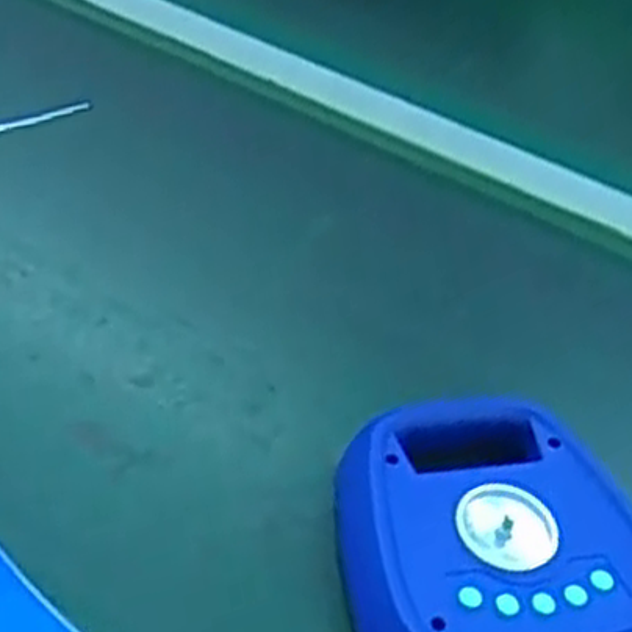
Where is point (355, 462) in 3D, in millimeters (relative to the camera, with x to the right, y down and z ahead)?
(21, 78, 613)

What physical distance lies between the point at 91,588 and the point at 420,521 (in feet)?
0.553

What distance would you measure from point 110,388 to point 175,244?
0.124 m

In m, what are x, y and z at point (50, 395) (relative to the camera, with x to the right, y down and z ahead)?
(-0.155, 0.046, 0.657)

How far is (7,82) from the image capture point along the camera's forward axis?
3.221ft

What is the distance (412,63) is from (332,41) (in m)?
0.084

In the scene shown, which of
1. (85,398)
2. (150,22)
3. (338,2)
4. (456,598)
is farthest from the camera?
(338,2)

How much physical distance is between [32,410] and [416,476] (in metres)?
0.224

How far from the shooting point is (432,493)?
59.3 cm

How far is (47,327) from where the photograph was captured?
27.08 inches

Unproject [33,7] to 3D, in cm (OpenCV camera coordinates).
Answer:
(-24.6, -26.9, 96.0)

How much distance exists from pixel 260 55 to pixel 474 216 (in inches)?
9.36

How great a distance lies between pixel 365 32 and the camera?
1112 mm

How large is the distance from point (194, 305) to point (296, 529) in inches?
6.78

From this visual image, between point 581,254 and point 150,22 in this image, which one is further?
point 150,22

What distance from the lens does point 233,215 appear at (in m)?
0.771

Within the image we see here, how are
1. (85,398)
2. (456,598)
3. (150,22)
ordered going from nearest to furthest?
(456,598) → (85,398) → (150,22)

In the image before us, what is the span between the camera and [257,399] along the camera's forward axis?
2.239 feet

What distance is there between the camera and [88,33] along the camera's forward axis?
0.954m

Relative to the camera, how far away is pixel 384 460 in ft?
1.967

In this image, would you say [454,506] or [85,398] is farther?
[85,398]

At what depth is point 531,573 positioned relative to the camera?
0.568 metres

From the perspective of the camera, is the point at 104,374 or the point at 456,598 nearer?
the point at 456,598
